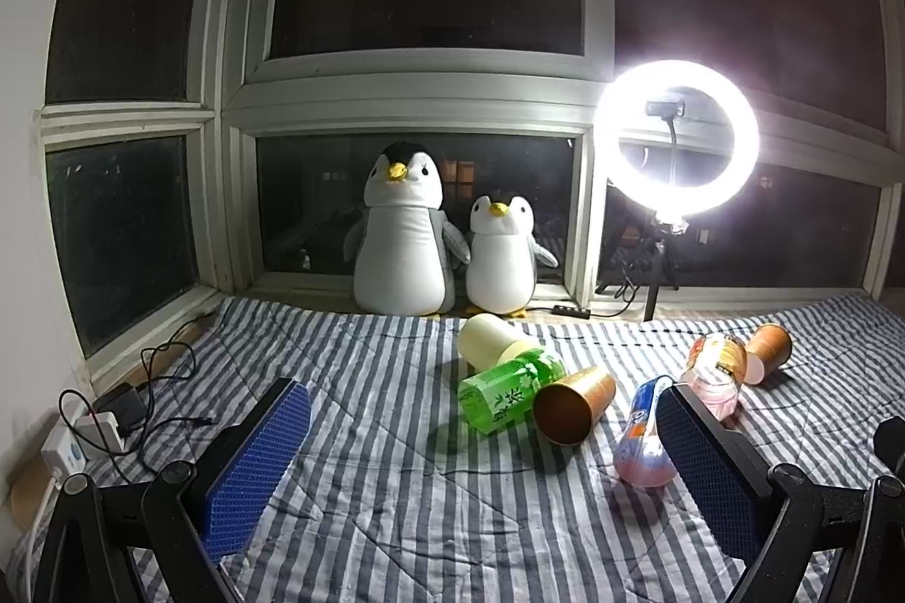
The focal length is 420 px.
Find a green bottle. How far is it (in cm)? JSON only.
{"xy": [499, 395], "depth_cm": 43.0}
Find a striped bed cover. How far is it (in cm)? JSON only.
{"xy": [411, 540], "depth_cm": 29.3}
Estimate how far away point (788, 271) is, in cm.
86.3
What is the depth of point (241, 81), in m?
0.681
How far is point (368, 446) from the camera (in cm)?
40.6
